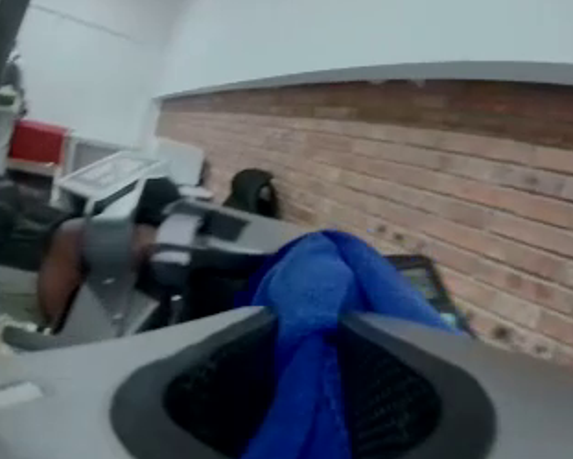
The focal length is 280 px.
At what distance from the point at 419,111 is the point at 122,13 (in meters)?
3.562

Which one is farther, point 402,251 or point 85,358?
point 402,251

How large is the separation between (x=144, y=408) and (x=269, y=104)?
140.2 centimetres

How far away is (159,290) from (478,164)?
722mm

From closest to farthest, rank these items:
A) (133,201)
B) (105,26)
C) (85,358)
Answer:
1. (85,358)
2. (133,201)
3. (105,26)

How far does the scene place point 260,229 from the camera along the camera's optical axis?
0.558 ft

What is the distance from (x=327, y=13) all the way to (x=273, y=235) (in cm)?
101.8

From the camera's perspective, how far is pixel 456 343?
77 mm

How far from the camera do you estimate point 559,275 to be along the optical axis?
454mm

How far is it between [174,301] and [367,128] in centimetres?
85.5

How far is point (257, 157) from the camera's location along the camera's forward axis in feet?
4.460

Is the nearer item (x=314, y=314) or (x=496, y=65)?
(x=314, y=314)

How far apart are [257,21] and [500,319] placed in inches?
62.58

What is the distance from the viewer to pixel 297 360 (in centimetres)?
10.9

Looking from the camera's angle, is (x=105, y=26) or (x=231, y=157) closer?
(x=231, y=157)

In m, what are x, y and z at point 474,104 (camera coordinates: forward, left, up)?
(0.581, -0.489, 0.309)

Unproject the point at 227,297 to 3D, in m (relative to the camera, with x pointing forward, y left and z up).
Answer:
(0.169, 0.035, -0.041)

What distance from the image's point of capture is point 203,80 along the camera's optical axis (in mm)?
1689

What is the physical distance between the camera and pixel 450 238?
0.652 meters

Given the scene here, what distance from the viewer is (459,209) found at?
0.632m

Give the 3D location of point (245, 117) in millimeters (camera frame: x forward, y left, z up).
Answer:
(1472, 235, 620)

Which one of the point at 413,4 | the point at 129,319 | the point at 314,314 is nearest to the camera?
the point at 314,314

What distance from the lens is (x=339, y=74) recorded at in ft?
2.756
